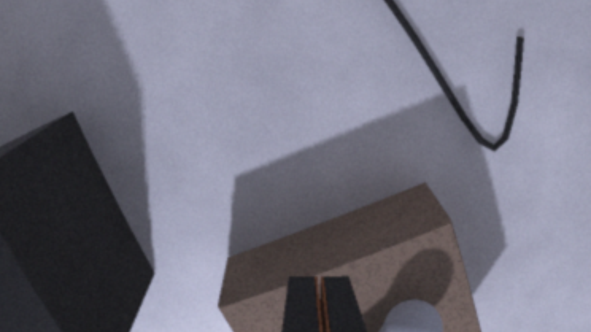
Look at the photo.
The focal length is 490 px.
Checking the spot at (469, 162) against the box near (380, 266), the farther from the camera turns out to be the spot at (469, 162).
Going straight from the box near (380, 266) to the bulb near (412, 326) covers 2.8 cm.
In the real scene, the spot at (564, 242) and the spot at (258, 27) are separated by 19.9 cm, point to point.
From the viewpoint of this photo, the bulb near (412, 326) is 18.2 cm away.
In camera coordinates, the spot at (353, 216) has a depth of 22.8 cm.
